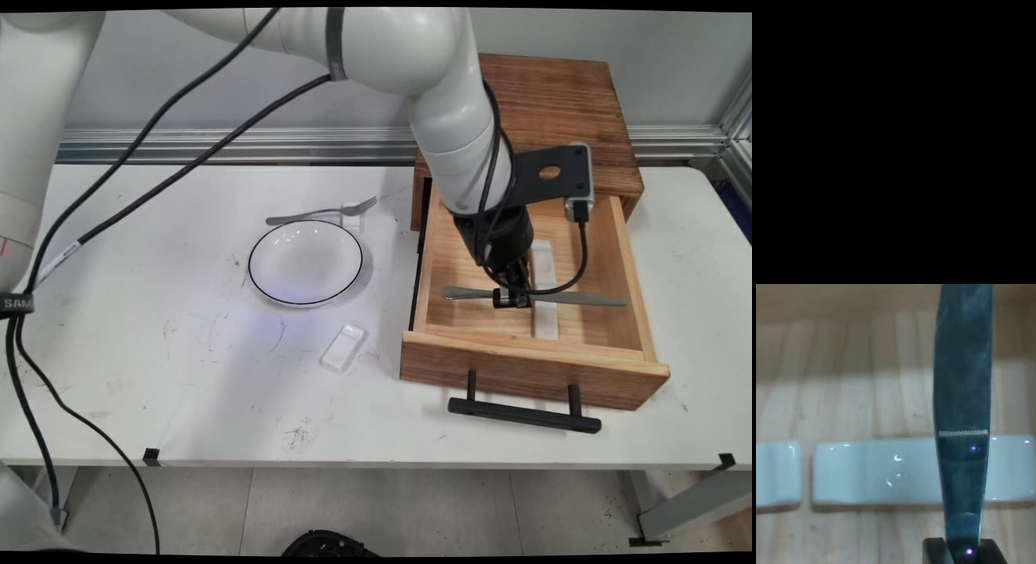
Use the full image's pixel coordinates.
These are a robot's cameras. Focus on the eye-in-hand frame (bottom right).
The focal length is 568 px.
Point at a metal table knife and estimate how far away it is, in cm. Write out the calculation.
Location: (964, 383)
Opposite edges: (933, 407), (990, 408)
Size in pixels = √((990 - 933)² + (408 - 407)²) = 57 px
Physical size ≈ 1.7 cm
Distance = focal length × physical size / size in pixels = 568 × 1.7 / 57 = 16.9 cm
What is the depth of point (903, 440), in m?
0.293
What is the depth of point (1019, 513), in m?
0.287
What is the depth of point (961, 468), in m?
0.178
